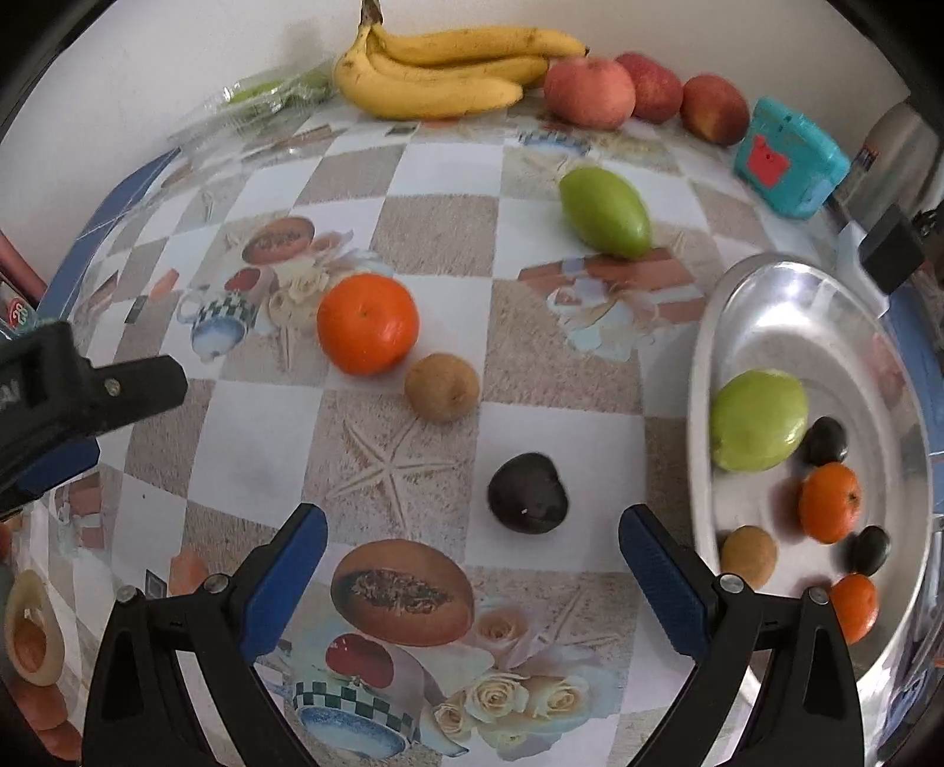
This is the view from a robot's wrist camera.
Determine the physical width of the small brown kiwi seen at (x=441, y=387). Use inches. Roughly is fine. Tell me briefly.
To fit around the small brown kiwi seen at (x=441, y=387), the fingers should spread 1 inch.

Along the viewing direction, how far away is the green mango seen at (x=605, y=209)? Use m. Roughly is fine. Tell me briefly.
The estimated depth of the green mango seen at (x=605, y=209) from the camera is 0.14 meters.

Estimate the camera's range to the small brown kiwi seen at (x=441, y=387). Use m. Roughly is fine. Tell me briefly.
The small brown kiwi seen at (x=441, y=387) appears at a camera distance of 0.12 meters.

